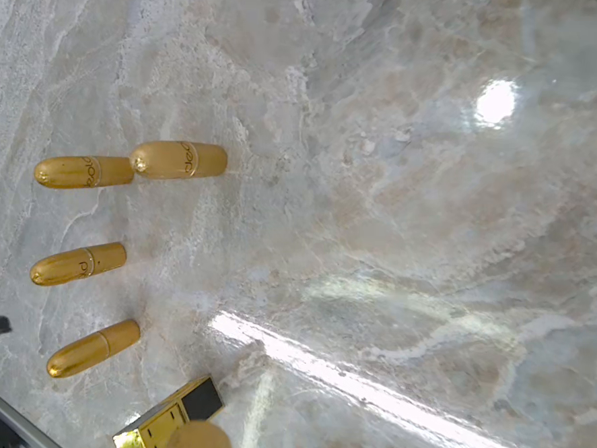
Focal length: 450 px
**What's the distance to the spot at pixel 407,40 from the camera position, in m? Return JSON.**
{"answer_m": 0.232}

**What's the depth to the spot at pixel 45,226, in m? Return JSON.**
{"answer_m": 0.344}

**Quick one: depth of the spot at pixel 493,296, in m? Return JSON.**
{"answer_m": 0.230}

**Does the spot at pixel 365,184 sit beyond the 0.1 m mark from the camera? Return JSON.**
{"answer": true}

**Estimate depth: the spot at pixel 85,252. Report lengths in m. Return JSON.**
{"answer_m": 0.279}

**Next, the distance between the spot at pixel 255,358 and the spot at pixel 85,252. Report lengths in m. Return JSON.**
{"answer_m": 0.130}

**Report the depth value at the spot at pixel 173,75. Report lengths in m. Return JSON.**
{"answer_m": 0.282}

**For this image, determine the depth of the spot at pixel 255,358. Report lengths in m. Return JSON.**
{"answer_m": 0.281}

